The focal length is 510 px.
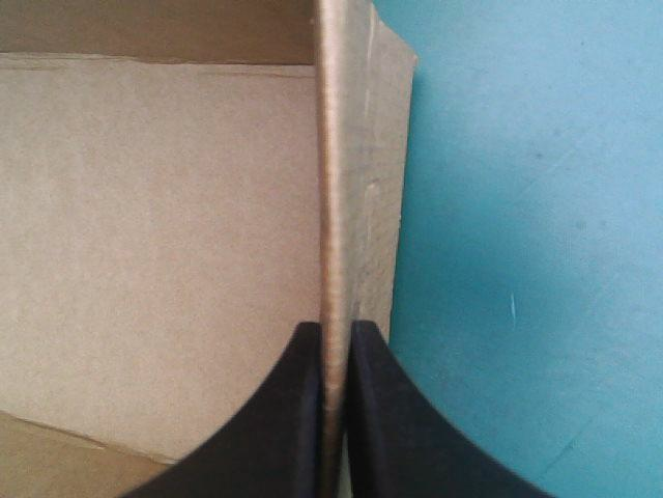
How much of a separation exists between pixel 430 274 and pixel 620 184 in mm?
72

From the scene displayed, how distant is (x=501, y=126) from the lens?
7.31 inches

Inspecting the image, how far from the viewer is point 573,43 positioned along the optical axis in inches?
6.91

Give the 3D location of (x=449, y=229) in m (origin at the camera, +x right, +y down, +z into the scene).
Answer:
(0.045, 0.002, 0.196)

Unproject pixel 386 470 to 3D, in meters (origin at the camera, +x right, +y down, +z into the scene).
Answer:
(0.007, 0.031, 0.065)

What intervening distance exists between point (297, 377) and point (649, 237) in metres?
0.143

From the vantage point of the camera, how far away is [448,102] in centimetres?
19.0

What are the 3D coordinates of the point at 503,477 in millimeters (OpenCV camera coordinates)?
(22, 31, 64)

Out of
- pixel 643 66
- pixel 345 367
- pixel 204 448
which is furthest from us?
pixel 643 66

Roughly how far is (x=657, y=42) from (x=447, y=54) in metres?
0.067

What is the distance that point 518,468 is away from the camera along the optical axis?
197 mm

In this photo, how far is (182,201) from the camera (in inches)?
8.55

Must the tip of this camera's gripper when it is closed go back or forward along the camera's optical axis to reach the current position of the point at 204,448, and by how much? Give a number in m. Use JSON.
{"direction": "back", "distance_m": 0.052}

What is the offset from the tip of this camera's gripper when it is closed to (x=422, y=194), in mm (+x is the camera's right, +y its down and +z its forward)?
(34, -44, 75)

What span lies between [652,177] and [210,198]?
16.2 cm

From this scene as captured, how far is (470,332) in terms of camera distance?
197 mm

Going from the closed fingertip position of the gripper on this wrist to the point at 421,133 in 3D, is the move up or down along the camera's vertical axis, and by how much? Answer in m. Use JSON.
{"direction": "up", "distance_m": 0.067}

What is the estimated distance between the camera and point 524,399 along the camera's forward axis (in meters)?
0.194

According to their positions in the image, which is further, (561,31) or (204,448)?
(561,31)

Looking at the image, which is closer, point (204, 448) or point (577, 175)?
point (204, 448)

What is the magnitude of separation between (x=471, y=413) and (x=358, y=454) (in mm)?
129

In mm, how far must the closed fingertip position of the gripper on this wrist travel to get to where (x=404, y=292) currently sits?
86

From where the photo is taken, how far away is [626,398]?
18.3 centimetres

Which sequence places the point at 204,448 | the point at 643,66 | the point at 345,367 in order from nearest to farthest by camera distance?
1. the point at 204,448
2. the point at 345,367
3. the point at 643,66

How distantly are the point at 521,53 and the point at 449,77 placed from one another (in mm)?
26

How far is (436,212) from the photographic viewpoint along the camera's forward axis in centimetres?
19.7
